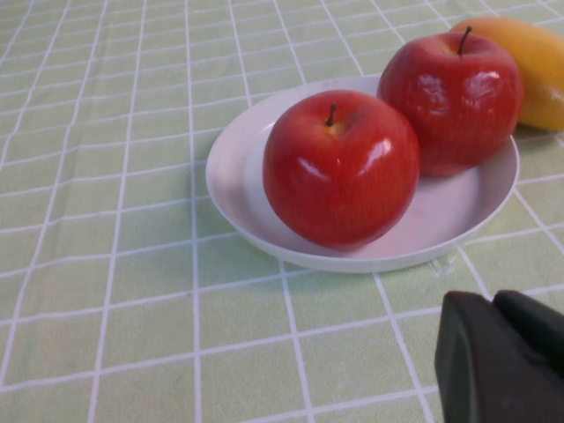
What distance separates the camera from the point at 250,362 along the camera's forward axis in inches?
9.94

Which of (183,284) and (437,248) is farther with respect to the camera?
(183,284)

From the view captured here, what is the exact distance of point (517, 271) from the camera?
0.275m

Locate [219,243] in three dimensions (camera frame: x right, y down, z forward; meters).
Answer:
(-0.035, 0.012, 0.314)

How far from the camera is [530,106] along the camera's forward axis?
0.335m

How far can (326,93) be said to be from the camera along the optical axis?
27.7 cm

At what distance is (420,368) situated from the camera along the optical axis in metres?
0.241

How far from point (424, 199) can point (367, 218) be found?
0.256 feet

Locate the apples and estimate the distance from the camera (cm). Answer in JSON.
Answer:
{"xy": [341, 167], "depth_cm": 24.4}

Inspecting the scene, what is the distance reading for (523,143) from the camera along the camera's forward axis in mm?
352

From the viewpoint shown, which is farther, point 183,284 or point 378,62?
point 378,62

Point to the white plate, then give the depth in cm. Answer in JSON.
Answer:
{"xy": [238, 167], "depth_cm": 35.7}

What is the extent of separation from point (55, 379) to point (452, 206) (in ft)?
0.753

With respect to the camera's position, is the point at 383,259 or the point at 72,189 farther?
the point at 72,189

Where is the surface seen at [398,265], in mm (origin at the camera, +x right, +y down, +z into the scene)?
(61, 21, 272)

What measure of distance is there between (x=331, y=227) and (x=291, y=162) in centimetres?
3.7

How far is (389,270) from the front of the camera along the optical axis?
27.5 centimetres

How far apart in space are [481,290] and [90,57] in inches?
17.06

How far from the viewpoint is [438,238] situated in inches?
11.56
